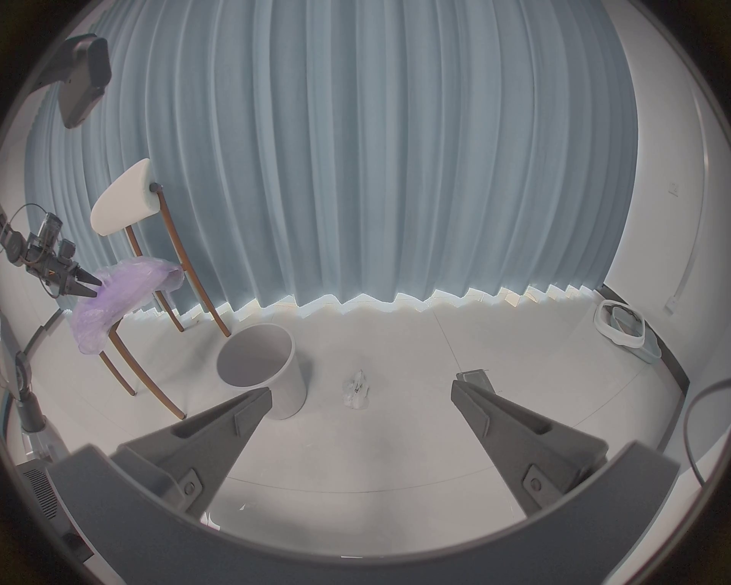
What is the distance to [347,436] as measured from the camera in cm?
48.8

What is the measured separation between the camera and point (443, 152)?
56.7cm

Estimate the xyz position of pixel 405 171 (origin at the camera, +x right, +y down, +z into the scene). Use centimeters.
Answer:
(14.7, -43.7, 62.8)

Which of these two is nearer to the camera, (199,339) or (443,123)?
(443,123)

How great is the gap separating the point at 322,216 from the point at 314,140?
0.990ft

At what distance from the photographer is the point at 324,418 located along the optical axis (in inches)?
21.01

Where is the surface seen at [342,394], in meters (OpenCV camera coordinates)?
(-0.069, 0.325, 0.599)

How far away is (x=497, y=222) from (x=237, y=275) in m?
1.22

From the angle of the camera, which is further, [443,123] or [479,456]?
[443,123]

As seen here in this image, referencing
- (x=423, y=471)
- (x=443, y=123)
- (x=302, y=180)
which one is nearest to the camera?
(x=423, y=471)

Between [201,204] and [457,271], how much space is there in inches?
45.93

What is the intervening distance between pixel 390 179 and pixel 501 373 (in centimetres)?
79.8

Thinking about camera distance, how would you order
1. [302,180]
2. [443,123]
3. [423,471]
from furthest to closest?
[302,180] > [443,123] > [423,471]

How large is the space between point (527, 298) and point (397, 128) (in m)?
1.07

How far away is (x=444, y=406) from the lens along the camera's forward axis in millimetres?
538

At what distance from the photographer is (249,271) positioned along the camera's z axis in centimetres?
80.8

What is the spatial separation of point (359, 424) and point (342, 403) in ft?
0.29

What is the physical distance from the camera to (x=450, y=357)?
0.69 metres

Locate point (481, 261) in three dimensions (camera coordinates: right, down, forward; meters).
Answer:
(0.547, -0.155, 0.831)

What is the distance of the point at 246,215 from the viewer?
2.278 ft

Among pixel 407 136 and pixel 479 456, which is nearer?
pixel 479 456

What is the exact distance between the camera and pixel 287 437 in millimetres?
481

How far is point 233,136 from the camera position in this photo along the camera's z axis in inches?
20.36
